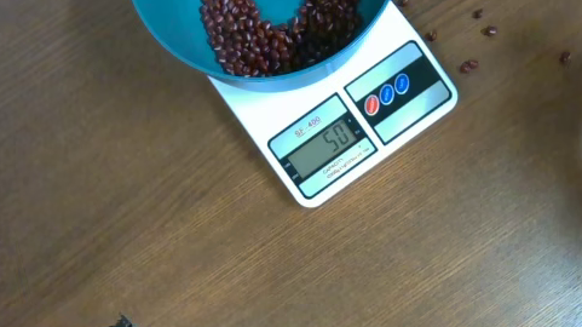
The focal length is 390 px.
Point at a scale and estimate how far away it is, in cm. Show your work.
Position in the image: (327, 127)
Edges: (257, 147), (416, 34)
Span in the image = sqrt((416 - 257)^2 + (147 - 34)^2) = 195 px
Physical span ≈ 15.3 cm
Depth = focal length * physical span / span in the image = 390 * 15.3 / 195 = 30.6 cm
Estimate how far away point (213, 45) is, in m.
0.291
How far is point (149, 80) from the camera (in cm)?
33.5
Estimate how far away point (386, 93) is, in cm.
30.6
